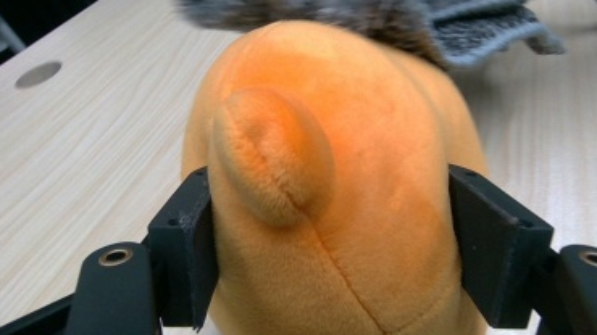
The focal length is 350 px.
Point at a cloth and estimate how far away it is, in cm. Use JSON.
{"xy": [450, 15], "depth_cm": 15.0}
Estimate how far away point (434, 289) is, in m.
0.08
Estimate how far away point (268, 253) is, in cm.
7.6
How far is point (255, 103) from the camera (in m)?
0.07
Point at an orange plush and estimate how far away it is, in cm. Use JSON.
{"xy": [329, 129], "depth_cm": 7.8}
